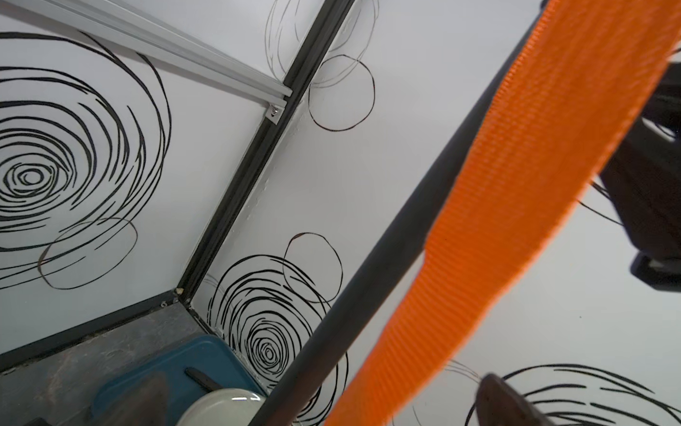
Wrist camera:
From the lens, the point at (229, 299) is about 64 cm away.
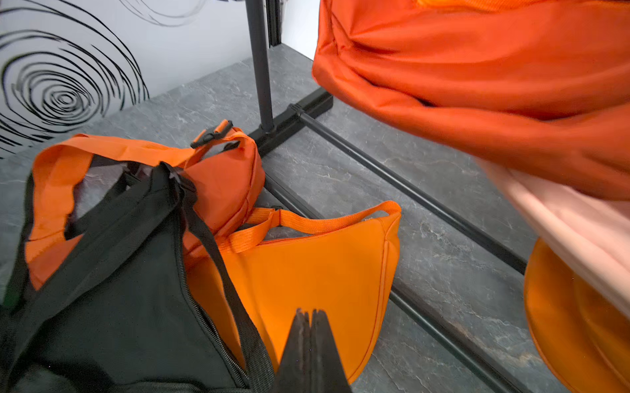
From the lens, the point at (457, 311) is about 31 cm away.
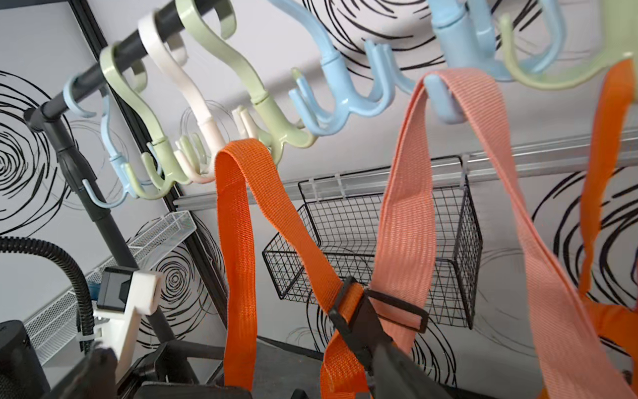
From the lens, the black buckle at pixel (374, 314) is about 26 cm away.
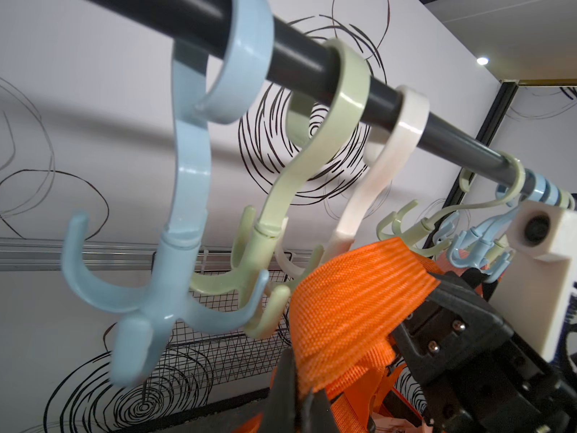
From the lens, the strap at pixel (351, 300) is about 10 cm away.
